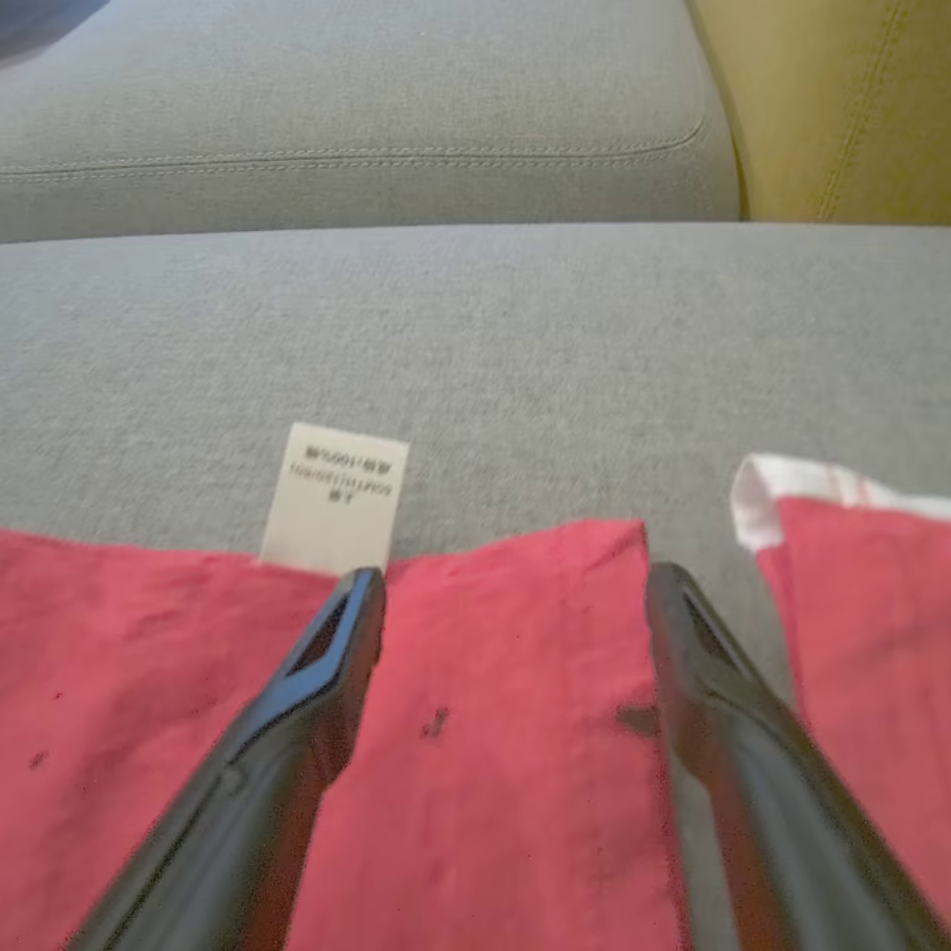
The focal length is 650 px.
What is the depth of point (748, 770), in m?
0.071
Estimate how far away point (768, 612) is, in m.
0.140
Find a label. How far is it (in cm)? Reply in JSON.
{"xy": [340, 470], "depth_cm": 14.2}
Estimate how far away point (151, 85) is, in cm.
42.5
